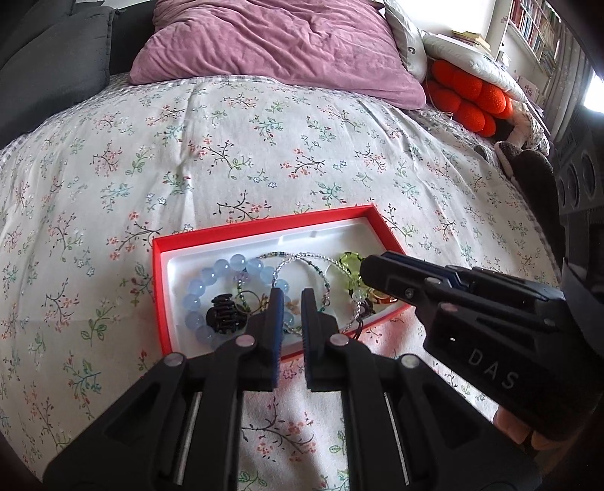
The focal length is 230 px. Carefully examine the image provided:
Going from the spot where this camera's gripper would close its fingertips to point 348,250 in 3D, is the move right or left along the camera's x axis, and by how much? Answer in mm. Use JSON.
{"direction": "right", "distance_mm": 45}

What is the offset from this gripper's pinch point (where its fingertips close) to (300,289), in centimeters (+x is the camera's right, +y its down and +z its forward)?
(0.6, 0.1, 2.6)

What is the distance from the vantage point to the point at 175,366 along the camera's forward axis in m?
0.061

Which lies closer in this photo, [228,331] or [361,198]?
[228,331]

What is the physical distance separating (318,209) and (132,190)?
0.209 metres

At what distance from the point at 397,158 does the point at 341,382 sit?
35.1cm

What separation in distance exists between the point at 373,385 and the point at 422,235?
24.9cm

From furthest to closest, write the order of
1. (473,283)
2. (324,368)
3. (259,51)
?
(259,51)
(473,283)
(324,368)

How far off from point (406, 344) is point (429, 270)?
0.330 ft

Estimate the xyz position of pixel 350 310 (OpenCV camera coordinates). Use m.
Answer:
(0.039, 0.049, 0.148)

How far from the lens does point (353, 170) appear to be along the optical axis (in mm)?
299

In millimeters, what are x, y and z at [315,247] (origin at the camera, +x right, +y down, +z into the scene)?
(18, 8, 178)

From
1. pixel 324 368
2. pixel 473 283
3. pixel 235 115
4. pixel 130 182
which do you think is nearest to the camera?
pixel 324 368

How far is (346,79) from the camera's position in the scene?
463 mm

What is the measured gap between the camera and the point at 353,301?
0.495 feet

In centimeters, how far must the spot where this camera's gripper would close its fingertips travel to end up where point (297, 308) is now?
2.0

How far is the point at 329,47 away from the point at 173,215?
54.4 cm

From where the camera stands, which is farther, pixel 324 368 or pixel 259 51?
pixel 259 51

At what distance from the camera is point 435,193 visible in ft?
1.005

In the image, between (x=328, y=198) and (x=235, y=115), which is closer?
(x=328, y=198)

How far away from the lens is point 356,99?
412mm

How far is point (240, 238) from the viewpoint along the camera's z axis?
0.162 meters

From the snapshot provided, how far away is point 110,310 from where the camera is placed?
0.448ft

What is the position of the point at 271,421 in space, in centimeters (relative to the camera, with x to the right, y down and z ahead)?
(-1.4, 12.7, 12.3)

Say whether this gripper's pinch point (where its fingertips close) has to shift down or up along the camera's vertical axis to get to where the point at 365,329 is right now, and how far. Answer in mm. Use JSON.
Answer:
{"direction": "down", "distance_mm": 20}

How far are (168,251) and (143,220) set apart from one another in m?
0.080

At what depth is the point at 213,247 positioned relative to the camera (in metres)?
0.153
